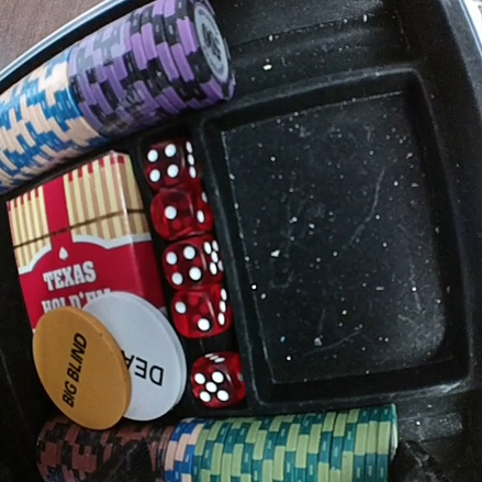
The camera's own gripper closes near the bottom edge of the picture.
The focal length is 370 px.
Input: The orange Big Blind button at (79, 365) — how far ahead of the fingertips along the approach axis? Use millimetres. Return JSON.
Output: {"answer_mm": 31}
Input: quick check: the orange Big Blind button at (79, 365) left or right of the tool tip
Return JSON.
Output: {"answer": "left"}
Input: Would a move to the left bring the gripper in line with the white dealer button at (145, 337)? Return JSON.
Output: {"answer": true}
